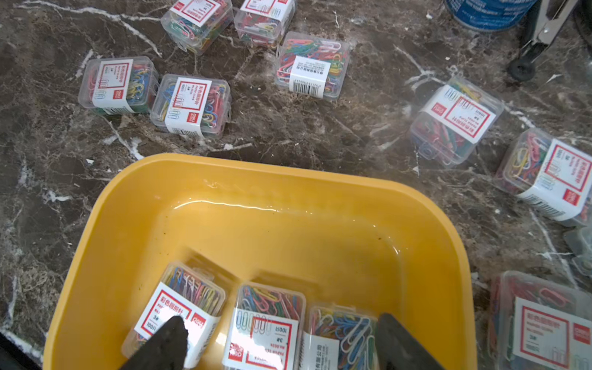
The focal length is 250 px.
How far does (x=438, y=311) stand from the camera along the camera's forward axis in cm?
16.6

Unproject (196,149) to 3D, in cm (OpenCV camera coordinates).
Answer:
(-10.3, -3.4, 25.0)

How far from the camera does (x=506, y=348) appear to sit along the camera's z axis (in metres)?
0.181

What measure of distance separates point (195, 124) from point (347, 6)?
0.226 meters

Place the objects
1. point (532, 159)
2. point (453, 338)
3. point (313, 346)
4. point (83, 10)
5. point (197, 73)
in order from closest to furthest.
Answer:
point (453, 338) → point (313, 346) → point (532, 159) → point (197, 73) → point (83, 10)

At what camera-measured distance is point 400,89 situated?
0.880 feet

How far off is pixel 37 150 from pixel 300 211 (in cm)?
28.7

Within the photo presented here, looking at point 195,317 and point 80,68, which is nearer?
point 195,317

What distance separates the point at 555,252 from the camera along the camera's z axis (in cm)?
22.0

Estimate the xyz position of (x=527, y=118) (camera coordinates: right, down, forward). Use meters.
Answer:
(0.224, -0.060, 0.257)

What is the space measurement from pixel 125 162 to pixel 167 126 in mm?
61

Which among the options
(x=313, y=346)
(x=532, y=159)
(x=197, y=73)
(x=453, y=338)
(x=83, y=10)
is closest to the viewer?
(x=453, y=338)

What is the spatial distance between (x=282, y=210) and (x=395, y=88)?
0.169 m

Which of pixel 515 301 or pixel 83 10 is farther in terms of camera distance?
pixel 83 10

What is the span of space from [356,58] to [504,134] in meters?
0.160

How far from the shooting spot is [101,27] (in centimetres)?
29.8

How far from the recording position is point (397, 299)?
0.206 meters

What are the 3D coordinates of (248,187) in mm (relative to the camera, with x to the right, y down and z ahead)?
(-39, 2, 201)

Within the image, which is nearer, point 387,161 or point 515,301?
point 515,301

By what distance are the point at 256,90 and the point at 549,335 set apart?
30.1 cm

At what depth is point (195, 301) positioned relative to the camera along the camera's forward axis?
0.599 ft

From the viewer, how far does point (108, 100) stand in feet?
0.781

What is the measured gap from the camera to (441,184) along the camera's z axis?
0.780 ft
